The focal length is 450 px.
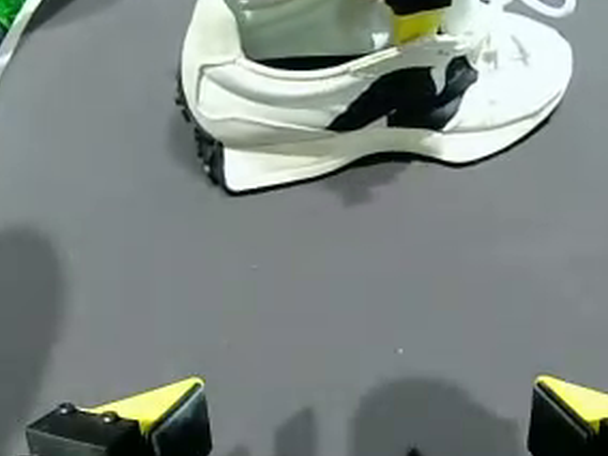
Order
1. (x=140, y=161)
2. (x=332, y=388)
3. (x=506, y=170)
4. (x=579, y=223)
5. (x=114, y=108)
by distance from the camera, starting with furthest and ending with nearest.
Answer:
(x=114, y=108) → (x=140, y=161) → (x=506, y=170) → (x=579, y=223) → (x=332, y=388)

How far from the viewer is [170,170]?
12.48 inches

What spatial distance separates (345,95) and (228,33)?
74 millimetres

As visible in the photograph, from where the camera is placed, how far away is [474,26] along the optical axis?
0.237m

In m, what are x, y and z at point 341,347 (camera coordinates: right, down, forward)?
(0.020, 0.067, 0.246)

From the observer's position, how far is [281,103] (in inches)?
9.68

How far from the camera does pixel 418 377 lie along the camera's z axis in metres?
0.234

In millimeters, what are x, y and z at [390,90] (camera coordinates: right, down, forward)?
(48, -79, 248)

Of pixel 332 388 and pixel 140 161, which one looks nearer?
pixel 332 388

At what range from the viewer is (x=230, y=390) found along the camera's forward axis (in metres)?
0.238

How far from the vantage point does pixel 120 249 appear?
287 millimetres

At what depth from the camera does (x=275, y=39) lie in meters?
0.287

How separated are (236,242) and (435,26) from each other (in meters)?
0.175

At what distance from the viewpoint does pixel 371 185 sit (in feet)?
0.980

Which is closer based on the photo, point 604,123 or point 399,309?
point 399,309

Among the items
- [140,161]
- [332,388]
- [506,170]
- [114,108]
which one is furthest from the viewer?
[114,108]

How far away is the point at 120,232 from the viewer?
11.57 inches

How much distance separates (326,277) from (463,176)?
12.0 cm

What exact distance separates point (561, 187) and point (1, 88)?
1.773ft

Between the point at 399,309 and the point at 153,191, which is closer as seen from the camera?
the point at 399,309

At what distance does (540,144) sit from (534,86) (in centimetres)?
5.5

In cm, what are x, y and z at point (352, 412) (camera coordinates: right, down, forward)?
(2.4, 9.9, 22.8)

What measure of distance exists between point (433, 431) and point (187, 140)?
259mm
